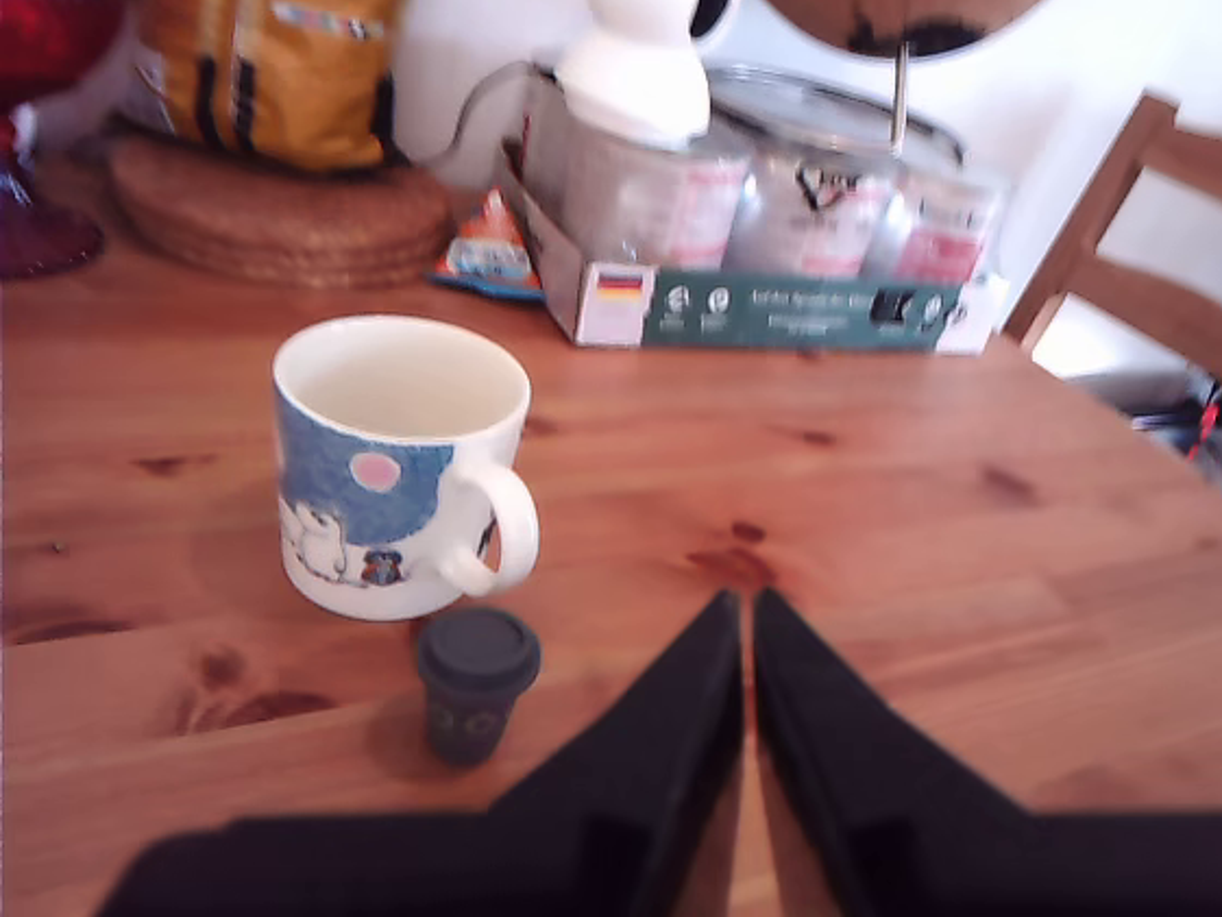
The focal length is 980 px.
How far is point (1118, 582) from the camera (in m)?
0.49
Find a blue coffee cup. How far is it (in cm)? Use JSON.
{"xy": [401, 465], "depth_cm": 30.5}
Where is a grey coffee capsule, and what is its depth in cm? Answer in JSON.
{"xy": [478, 680], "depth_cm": 28.1}
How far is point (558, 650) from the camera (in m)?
0.35
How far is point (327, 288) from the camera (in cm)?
54.5
